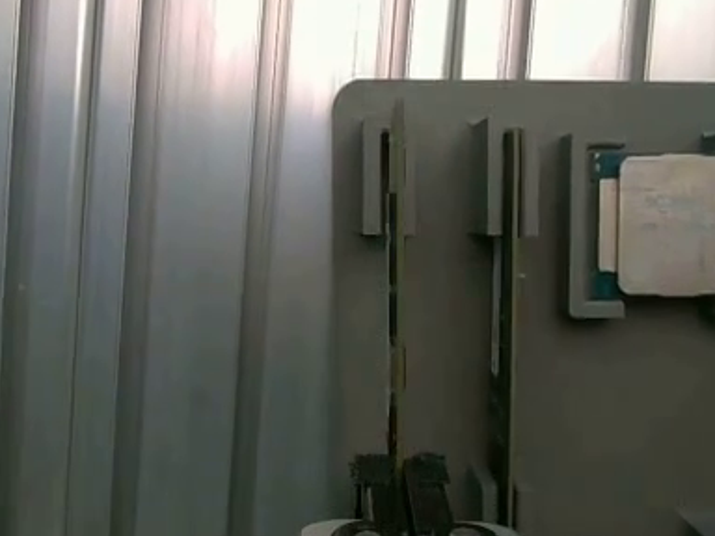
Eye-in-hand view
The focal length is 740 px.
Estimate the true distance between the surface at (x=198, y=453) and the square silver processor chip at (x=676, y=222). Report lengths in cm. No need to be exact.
approximately 17 centimeters
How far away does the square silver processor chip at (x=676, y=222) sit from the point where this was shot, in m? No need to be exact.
approximately 0.23 meters
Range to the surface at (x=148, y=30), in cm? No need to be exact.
approximately 24 centimeters
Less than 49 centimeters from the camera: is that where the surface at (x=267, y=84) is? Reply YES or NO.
YES
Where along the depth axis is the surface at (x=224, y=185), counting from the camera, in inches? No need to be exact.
approximately 10 inches
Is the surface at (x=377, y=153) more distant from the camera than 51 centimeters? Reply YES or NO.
NO
